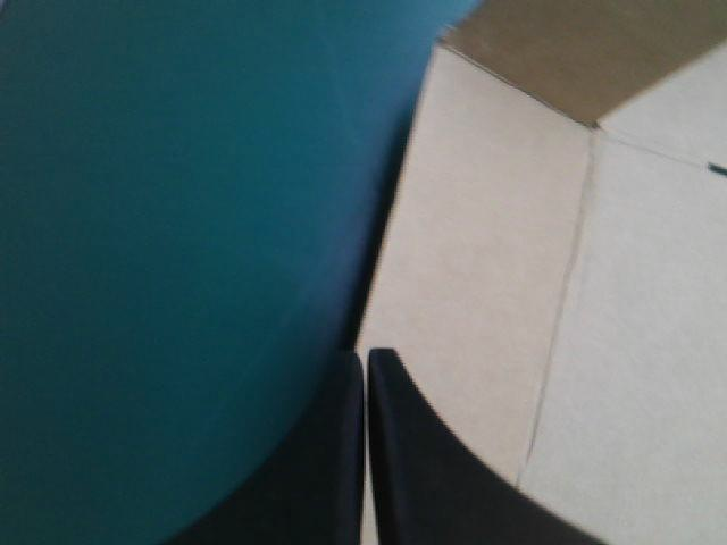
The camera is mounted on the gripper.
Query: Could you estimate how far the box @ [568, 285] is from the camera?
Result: 27.6 centimeters, roughly.
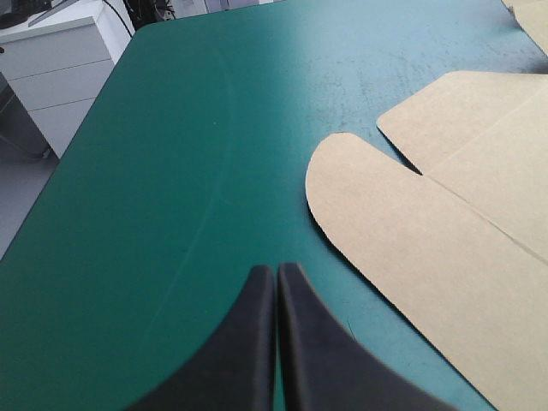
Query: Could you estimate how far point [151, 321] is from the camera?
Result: 30.7 centimeters, roughly.
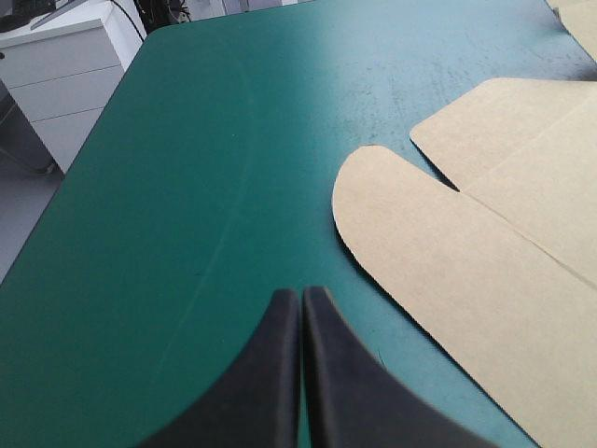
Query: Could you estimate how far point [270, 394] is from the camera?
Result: 7.2 centimeters, roughly.
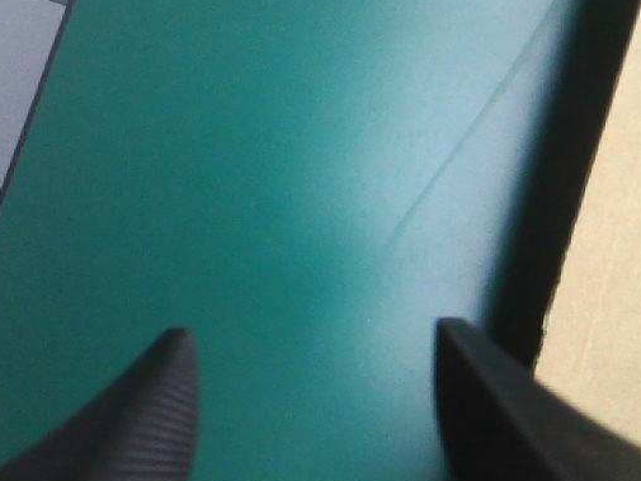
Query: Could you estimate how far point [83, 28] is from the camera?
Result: 25.4 centimeters, roughly.
